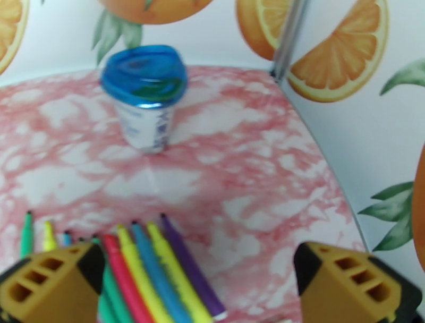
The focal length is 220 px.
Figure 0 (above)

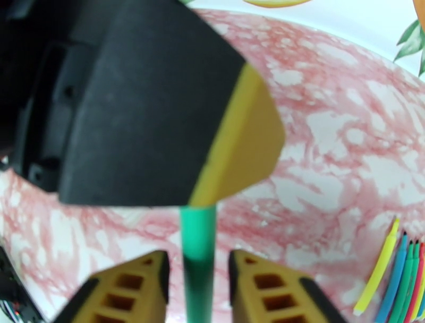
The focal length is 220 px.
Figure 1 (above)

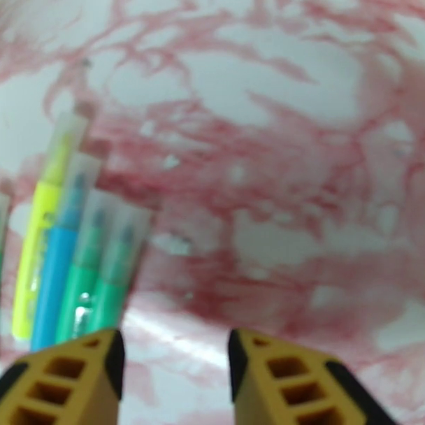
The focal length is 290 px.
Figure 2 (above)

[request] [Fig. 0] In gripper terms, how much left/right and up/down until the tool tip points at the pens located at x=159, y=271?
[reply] 3.9 cm left, then 8.7 cm down.
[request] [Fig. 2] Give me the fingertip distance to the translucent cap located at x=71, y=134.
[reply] 10.8 cm.
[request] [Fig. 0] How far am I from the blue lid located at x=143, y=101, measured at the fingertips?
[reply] 14.9 cm.
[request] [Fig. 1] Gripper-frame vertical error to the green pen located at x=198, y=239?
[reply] 1.7 cm up.
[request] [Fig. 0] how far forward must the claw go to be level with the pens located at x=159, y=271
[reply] 4.8 cm.
